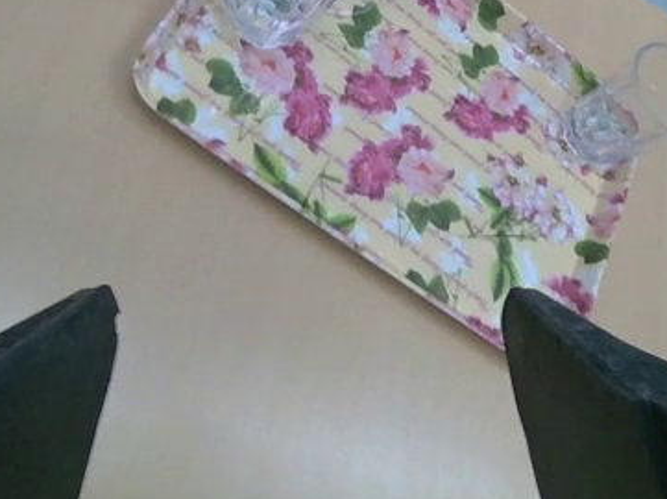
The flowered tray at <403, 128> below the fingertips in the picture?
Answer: no
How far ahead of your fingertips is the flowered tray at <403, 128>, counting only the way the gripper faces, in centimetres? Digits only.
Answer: 23.0
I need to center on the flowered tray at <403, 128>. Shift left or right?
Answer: right
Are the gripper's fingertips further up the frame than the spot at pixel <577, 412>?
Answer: yes
